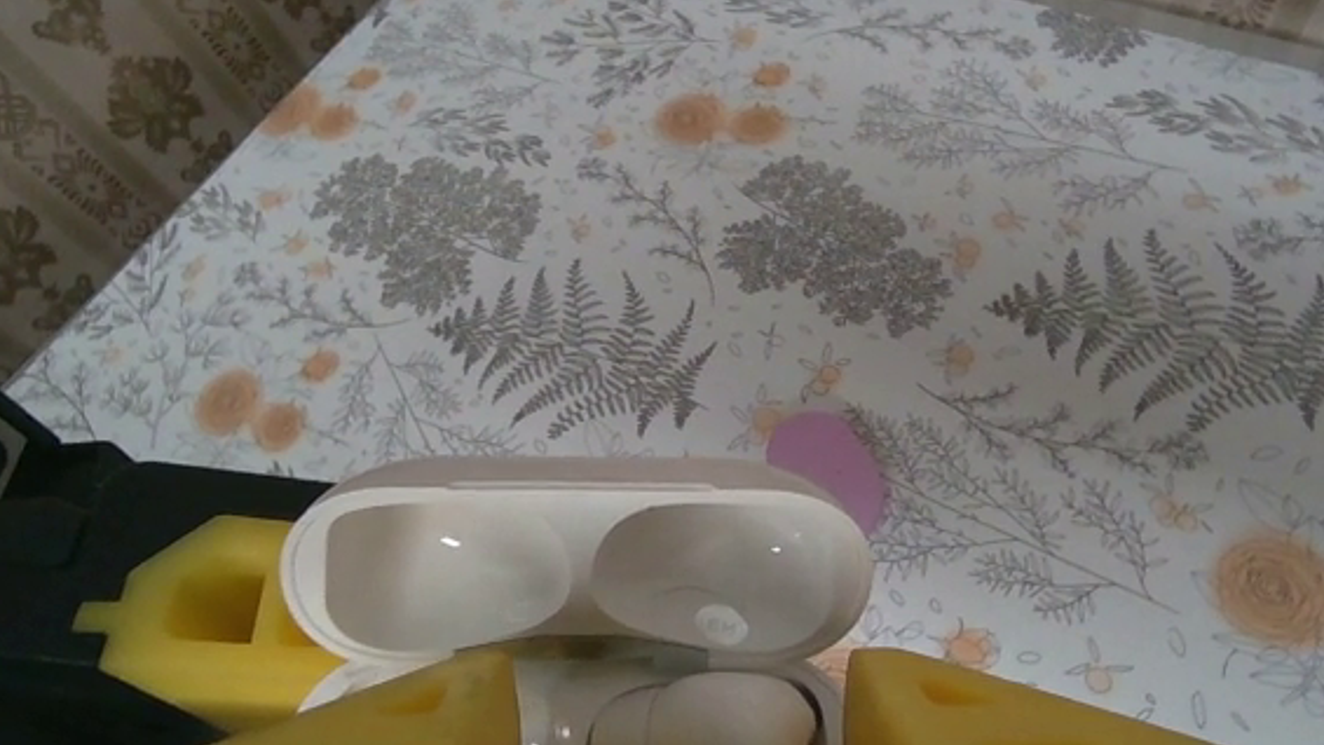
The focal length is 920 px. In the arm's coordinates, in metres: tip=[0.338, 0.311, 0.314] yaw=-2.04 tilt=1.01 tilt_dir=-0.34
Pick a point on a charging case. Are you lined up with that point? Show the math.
Charging case: at (582, 570)
Where the gripper would land, going straight down: (681, 694)
Gap right in the image ≈ -0.008 m
Gap up in the image ≈ 0.011 m
Image right, in the arm's axes = (cos(yaw), sin(yaw)) = (cos(-2.04), sin(-2.04)) = (-0.452, -0.892)
Image up, in the arm's axes = (-sin(yaw), cos(yaw)) = (0.892, -0.452)
Move = gap right · image right + gap up · image up = -0.008 · (-0.452, -0.892) + 0.011 · (0.892, -0.452) = (0.013, 0.002) m
New position = tip + move = (0.338, 0.311) + (0.013, 0.002) = (0.351, 0.313) m
Distance to move = √(0.013² + 0.002²) = 0.013 m
Lined up (within 0.02 m)? 0.013 < 0.02, so yes
